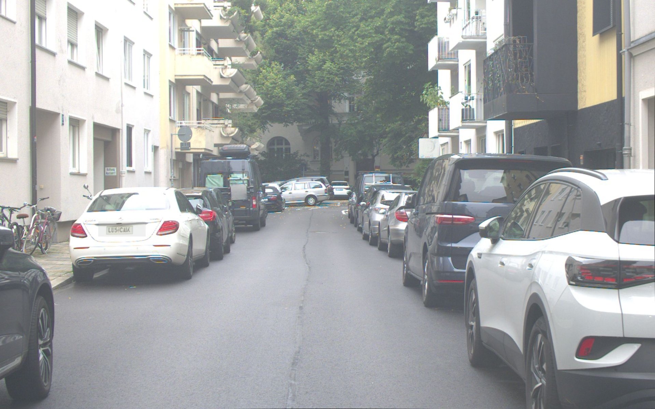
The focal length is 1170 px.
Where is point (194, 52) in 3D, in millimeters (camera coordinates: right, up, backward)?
(-5185, 5819, -46423)

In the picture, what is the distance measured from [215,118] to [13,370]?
48.6 m

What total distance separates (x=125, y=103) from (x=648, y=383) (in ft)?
99.0

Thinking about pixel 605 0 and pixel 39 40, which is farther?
pixel 39 40

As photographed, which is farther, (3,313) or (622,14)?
(622,14)

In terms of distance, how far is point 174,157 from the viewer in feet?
144

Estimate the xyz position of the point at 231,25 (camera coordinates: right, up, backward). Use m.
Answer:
(-4.46, 8.23, -55.32)

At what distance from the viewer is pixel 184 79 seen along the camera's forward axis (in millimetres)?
46019

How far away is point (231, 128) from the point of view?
55.3m

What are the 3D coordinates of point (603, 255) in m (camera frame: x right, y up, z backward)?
(1.49, -0.29, -6.26)

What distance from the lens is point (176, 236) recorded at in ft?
58.0

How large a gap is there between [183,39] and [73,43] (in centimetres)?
1836

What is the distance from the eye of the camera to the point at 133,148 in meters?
36.1

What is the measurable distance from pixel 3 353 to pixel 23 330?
1.36ft

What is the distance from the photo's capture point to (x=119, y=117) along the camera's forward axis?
34053 mm

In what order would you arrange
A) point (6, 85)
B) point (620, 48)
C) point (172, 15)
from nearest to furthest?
point (620, 48)
point (6, 85)
point (172, 15)

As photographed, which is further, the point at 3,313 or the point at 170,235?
the point at 170,235

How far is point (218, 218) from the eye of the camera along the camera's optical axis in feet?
75.4

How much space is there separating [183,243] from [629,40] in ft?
29.7

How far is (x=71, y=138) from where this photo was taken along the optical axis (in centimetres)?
2827

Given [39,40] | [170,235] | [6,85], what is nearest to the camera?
[170,235]

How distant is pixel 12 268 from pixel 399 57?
47.5 m

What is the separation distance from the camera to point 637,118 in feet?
65.2
